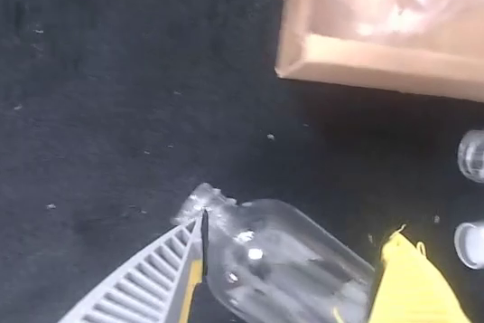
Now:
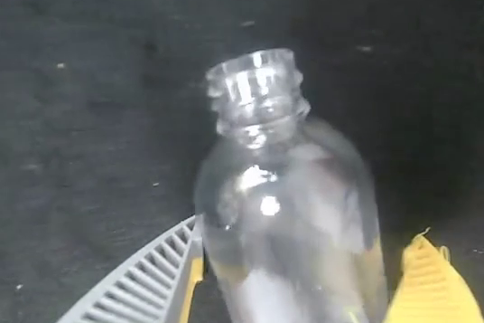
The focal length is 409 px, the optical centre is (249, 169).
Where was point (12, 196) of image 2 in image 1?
out of view
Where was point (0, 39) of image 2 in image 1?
out of view
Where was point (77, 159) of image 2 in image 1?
out of view
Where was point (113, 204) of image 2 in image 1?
out of view
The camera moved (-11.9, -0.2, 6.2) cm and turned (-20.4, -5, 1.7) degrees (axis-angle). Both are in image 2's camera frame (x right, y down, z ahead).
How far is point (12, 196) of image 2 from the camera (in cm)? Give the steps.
Match in image 1: out of view, so can't triangulate
Depth by eye ≈ 12.4 cm
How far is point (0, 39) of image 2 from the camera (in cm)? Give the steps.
Match in image 1: out of view, so can't triangulate
Depth by eye ≈ 10.5 cm
